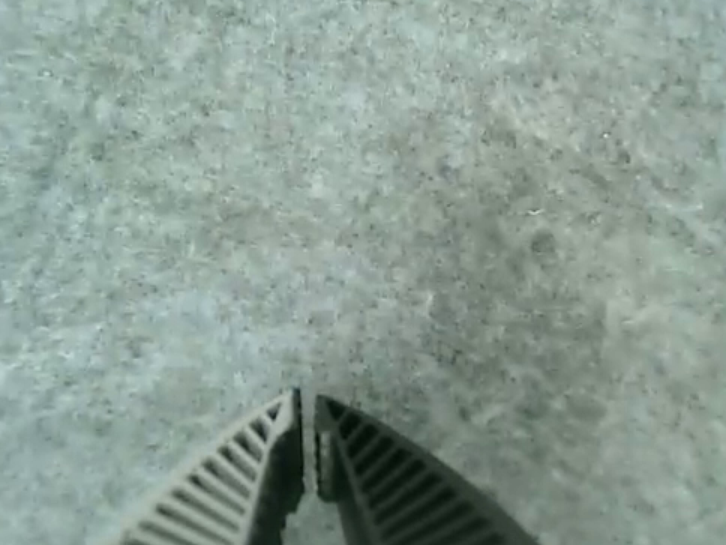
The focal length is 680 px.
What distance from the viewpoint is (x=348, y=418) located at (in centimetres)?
12.4

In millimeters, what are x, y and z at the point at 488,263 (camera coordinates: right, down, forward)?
(31, -2, 167)

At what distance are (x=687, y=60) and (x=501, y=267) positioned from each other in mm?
90

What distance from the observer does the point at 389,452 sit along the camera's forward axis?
0.112 m

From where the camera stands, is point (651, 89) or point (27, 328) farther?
point (651, 89)

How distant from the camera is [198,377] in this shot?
0.472 ft

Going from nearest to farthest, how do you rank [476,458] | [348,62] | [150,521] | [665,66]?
[150,521], [476,458], [348,62], [665,66]

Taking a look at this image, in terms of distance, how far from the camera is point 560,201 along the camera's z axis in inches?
6.96

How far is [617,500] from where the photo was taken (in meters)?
0.157

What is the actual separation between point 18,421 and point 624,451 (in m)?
0.134

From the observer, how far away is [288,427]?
4.72 inches

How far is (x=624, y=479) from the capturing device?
0.522 ft

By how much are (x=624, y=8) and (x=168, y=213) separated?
0.469 ft

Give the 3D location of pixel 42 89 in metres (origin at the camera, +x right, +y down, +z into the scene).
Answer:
(-0.072, -0.041, 0.155)

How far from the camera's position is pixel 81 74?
15.8 cm

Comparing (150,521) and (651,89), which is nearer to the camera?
(150,521)

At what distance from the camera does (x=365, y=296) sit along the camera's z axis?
0.158 meters

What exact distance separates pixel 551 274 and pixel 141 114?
0.105 m

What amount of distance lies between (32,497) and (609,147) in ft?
0.529

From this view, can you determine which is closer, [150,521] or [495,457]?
[150,521]

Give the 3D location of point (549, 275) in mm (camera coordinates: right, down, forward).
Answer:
(47, 1, 170)

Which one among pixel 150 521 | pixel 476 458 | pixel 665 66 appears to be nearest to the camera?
pixel 150 521
